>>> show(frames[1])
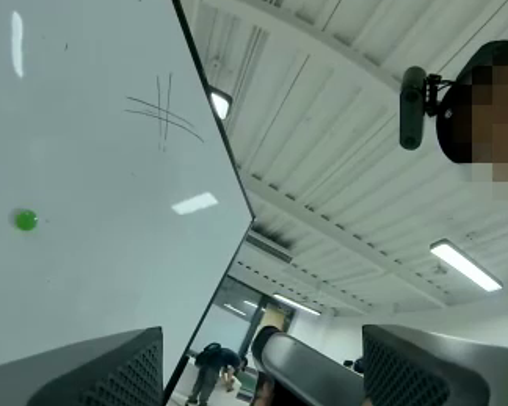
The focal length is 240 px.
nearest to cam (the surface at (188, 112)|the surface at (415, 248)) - the surface at (188, 112)
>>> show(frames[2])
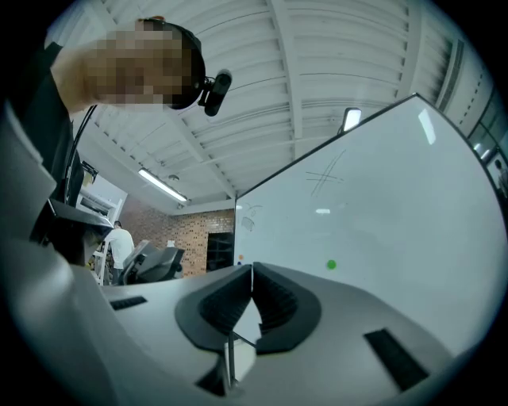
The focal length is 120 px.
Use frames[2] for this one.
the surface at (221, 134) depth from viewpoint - 5.6 feet
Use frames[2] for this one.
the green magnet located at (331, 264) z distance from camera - 1.1 feet
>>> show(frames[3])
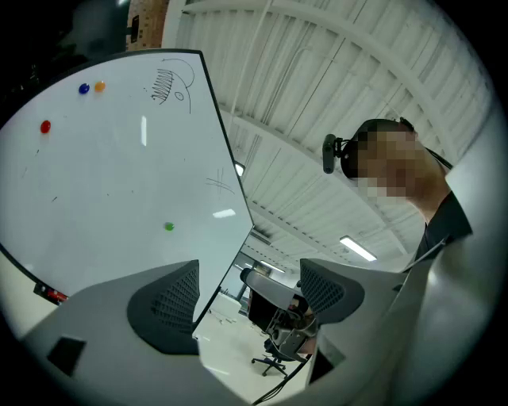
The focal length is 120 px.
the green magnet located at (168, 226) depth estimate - 1.3 feet
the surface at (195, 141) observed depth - 1.4 feet
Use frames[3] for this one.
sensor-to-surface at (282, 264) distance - 14.0 feet
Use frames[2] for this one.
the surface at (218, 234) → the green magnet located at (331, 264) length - 6.2 feet
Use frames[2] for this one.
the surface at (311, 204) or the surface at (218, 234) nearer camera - the surface at (311, 204)
